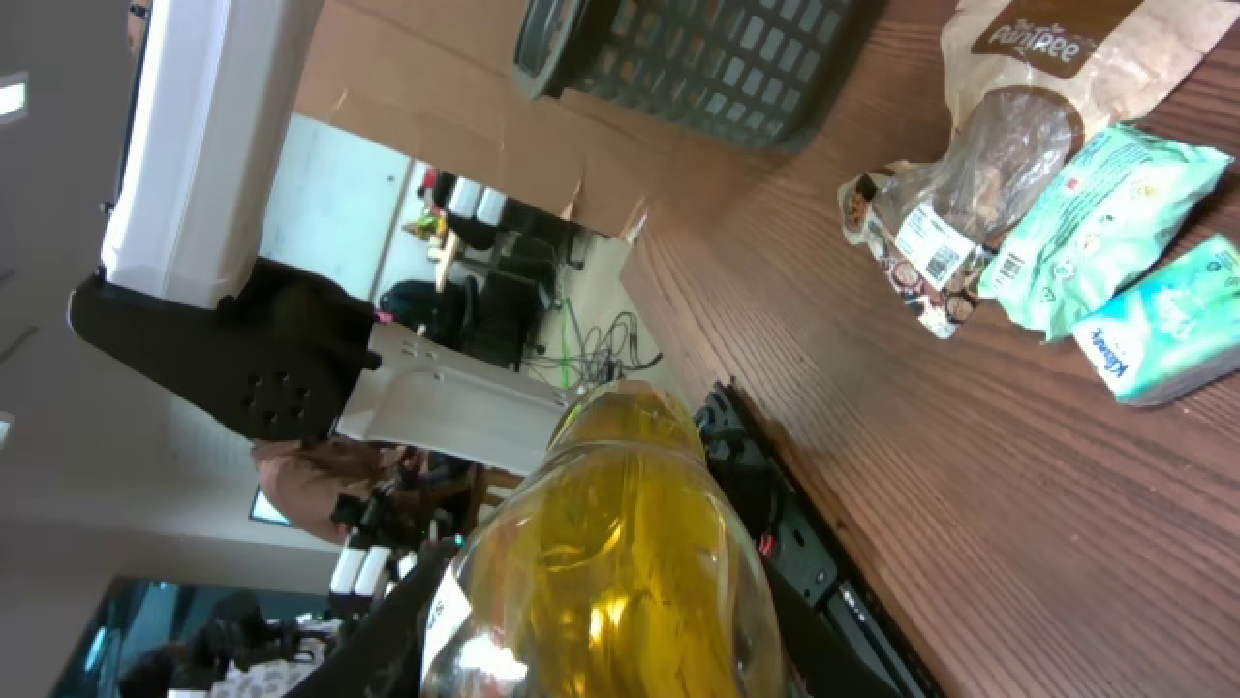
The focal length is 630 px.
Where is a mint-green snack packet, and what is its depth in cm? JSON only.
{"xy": [1095, 231], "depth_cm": 33.4}
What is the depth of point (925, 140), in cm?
49.7
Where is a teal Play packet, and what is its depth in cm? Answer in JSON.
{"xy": [1159, 338], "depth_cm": 29.6}
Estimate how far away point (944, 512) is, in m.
0.40
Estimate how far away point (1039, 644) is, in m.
0.33
